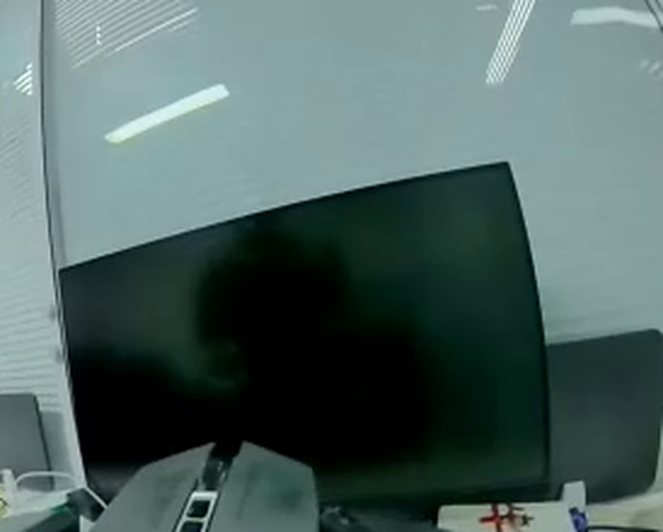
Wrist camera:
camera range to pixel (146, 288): 0.433 metres
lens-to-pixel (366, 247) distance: 0.425 metres
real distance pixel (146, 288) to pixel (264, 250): 0.165 metres
